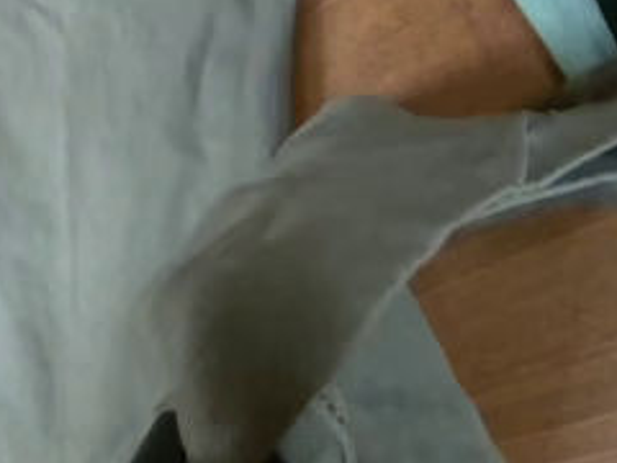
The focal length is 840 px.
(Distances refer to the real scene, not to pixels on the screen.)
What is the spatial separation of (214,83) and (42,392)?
7.35 inches

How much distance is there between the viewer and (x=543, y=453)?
35.6 cm

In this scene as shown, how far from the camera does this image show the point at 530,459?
0.358m

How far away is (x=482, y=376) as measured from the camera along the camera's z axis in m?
0.362

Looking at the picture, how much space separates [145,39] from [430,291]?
18.1 cm

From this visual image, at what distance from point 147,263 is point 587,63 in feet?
0.716

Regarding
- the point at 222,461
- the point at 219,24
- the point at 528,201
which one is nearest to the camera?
the point at 222,461

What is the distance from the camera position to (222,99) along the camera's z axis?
0.391m

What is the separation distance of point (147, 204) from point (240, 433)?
13.10 inches

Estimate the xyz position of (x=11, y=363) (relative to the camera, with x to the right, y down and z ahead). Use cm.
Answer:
(-15.9, 7.1, 44.0)

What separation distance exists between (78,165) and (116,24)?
0.247ft

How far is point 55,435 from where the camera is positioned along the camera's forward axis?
0.433m

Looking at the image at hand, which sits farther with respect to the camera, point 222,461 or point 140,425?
point 140,425

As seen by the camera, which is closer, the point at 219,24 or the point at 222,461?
the point at 222,461

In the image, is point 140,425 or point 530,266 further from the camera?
point 140,425

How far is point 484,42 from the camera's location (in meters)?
0.351

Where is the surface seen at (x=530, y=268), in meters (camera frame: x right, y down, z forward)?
(0.088, 0.014, 0.352)

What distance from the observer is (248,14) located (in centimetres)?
38.3

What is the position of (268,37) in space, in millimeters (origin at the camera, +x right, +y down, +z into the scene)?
(-19, -90, 381)

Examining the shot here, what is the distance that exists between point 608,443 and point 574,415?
0.015m

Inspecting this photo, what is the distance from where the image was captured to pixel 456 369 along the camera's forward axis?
0.364 meters

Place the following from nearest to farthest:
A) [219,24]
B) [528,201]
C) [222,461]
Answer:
[222,461]
[528,201]
[219,24]

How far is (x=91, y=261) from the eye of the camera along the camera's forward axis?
1.379 ft
